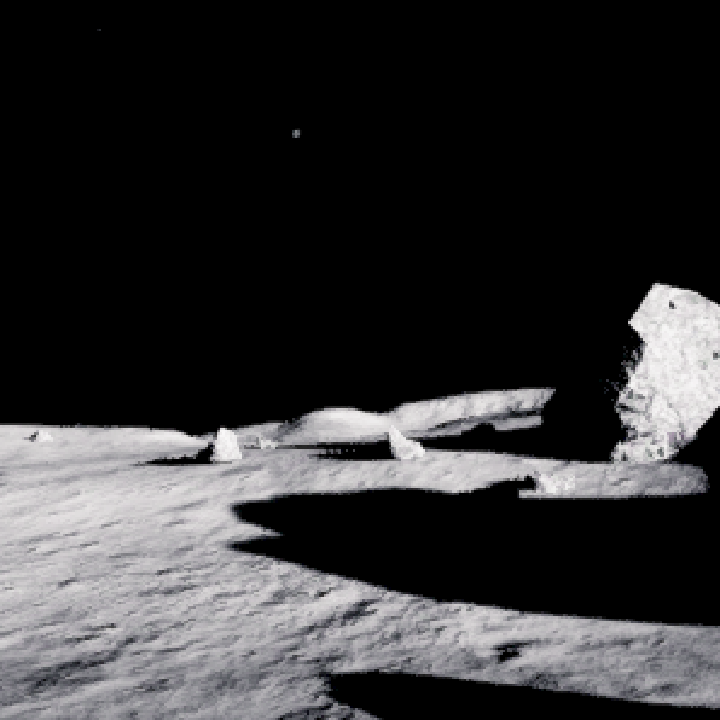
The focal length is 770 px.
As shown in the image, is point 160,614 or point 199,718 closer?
point 199,718

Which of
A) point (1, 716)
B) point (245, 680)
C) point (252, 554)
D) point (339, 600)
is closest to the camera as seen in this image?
point (1, 716)

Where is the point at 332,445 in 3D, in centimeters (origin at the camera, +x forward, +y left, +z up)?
(4600, 186, -541)

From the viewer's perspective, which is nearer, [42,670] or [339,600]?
[42,670]

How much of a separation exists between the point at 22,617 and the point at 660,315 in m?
29.1

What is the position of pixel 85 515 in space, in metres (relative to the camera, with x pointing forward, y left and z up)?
(30.13, 11.41, -6.59)

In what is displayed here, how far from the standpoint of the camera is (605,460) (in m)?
36.3

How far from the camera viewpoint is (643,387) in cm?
3614

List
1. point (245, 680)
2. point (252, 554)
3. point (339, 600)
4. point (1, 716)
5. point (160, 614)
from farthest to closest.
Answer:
point (252, 554), point (339, 600), point (160, 614), point (245, 680), point (1, 716)

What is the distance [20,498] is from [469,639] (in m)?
23.9

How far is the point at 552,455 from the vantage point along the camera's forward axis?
3786cm

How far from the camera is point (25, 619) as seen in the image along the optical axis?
17.6m

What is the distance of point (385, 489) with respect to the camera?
34.2 m

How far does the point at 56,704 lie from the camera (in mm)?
11748

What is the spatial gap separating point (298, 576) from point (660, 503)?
15223mm

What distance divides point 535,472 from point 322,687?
2219cm

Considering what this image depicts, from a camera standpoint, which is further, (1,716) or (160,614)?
(160,614)

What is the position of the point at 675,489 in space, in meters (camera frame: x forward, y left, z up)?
(32.61, -11.82, -5.42)

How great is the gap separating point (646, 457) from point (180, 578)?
72.6 ft

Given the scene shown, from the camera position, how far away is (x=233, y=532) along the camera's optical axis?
28.4 meters

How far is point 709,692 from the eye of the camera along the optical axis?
13.0 meters

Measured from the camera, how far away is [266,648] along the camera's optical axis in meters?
15.9

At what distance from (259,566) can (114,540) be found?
641 cm
